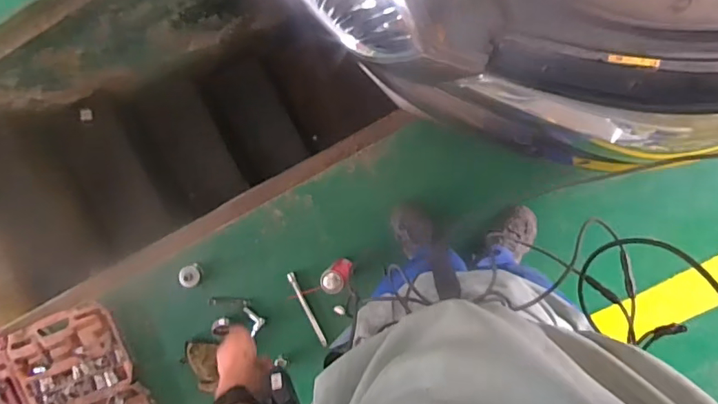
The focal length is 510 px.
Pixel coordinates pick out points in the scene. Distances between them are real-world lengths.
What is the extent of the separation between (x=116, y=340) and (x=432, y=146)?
1142mm

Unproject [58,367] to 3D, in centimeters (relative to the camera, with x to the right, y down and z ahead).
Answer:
(-93.4, 51.4, 164.4)

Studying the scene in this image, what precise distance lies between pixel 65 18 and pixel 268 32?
896 millimetres

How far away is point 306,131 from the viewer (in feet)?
8.905

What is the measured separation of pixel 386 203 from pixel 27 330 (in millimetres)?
1188

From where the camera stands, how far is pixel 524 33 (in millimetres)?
699

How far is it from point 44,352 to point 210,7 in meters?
1.362

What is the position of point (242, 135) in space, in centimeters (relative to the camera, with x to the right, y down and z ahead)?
(-57.9, -33.1, 255.8)

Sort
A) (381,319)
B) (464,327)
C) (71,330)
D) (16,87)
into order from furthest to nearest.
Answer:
(16,87)
(71,330)
(381,319)
(464,327)

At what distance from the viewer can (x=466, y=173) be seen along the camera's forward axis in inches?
55.44

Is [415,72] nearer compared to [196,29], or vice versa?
[415,72]

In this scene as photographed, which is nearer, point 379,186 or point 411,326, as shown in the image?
point 411,326

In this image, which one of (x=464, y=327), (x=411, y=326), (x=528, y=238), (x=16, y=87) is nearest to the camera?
(x=464, y=327)

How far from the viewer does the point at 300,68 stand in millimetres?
2556

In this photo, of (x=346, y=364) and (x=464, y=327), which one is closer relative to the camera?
(x=464, y=327)

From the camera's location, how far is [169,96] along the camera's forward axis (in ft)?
7.461

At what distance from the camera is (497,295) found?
0.579 m

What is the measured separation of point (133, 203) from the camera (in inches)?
91.51

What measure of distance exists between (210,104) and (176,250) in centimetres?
104.2

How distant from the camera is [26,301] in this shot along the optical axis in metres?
2.097

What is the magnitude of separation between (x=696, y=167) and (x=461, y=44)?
904 millimetres

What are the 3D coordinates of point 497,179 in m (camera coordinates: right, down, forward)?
(0.392, -0.062, 1.419)

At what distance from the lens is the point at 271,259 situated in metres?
1.564
